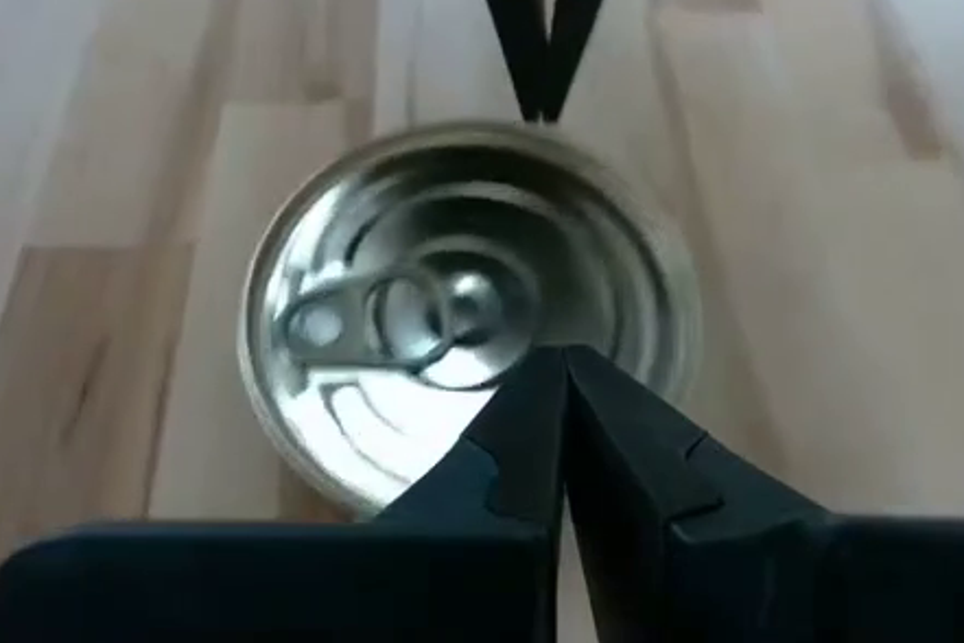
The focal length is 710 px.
Operator: How far in front of the end effector tip, along its axis, is the silver-lidded tin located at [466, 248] in millimeters? Leave out the unit.
Robot: 36
Operator: hmm, the silver-lidded tin... left of my hand or right?
Robot: left
